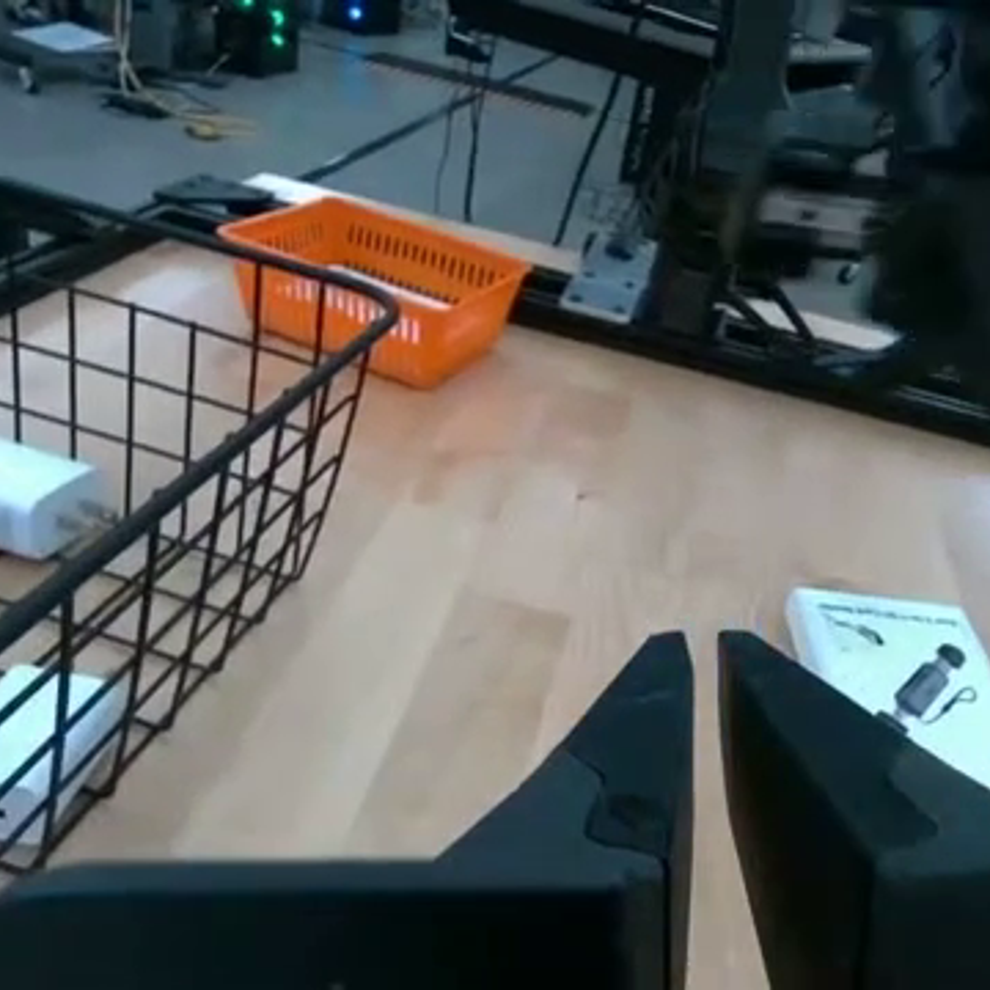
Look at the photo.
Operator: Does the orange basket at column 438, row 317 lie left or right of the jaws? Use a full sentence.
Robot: From the hand's current position, the orange basket at column 438, row 317 is to the left.
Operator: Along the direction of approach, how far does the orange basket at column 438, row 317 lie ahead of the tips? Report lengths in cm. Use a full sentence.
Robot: The fingertips would come level with the orange basket at column 438, row 317 after a forward move of 37.5 centimetres.
